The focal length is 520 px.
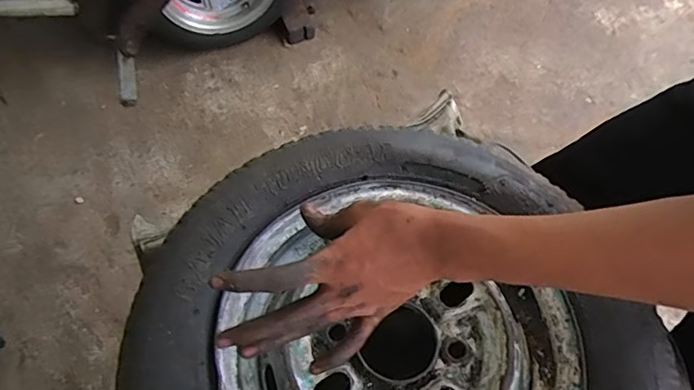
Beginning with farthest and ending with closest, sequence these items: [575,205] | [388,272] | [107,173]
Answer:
[107,173]
[575,205]
[388,272]

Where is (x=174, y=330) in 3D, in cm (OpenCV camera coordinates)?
(-15.3, 12.0, 45.7)

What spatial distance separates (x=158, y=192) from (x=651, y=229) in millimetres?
1229

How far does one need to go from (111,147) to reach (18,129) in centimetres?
28.4

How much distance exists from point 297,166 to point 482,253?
0.26 m

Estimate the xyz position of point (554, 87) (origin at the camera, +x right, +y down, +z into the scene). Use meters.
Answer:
(0.606, -0.313, 1.503)

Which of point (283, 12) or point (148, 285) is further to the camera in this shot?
point (283, 12)

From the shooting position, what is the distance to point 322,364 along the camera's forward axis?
38.1 cm

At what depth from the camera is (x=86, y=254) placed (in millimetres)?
1242

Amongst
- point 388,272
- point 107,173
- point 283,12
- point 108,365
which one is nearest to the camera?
point 388,272

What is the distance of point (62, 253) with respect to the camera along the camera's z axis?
4.094 feet

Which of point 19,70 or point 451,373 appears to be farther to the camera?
point 19,70

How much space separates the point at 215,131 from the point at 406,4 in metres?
0.76

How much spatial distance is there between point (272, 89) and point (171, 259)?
3.517 ft

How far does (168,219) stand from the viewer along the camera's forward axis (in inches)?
50.76

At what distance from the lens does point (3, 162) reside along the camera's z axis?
138.2cm

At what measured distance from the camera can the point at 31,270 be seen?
1220 millimetres

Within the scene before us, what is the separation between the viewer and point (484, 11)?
1.68 meters

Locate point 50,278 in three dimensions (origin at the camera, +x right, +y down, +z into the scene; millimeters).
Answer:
(-698, 197, 1212)

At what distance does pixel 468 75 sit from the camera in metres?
1.52

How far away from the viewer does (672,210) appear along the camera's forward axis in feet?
0.99

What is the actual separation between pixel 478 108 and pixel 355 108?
13.69 inches

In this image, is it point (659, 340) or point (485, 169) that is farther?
point (485, 169)
